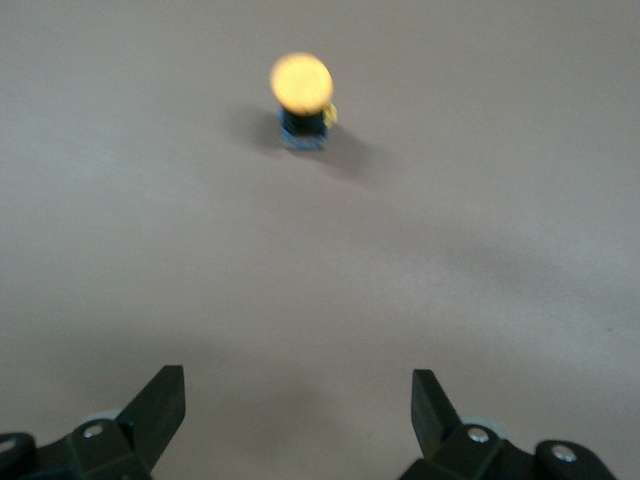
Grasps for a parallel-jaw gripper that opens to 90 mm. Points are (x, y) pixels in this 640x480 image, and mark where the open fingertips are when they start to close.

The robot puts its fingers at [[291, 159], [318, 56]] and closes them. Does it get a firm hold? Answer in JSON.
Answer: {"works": true}

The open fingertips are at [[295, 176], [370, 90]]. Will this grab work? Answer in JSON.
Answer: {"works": false, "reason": "slips"}

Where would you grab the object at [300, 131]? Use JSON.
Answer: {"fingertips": [[264, 108], [345, 103]]}

